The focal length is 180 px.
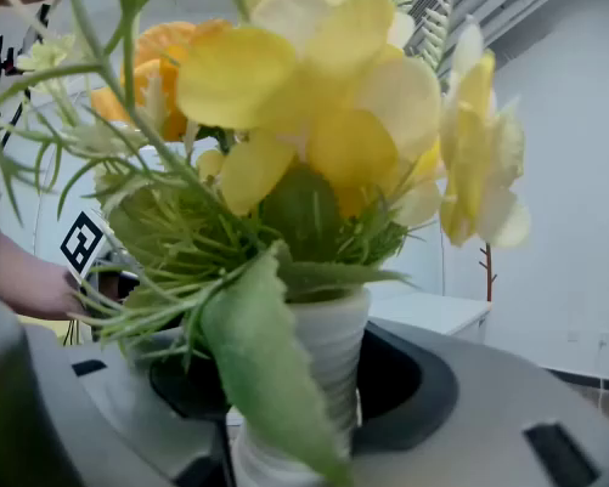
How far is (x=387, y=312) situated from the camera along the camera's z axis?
0.970 meters

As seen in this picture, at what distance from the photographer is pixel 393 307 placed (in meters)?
1.050

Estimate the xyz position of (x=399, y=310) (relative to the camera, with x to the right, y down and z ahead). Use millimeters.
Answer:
(555, 397, 993)

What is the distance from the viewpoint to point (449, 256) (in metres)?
1.550

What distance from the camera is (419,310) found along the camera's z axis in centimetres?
94.5

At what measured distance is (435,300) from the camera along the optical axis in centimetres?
108.1

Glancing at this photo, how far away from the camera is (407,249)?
138.7 cm

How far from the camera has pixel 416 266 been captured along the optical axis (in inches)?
55.45

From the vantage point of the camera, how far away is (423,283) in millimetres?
1427

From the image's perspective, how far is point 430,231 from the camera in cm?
150.6
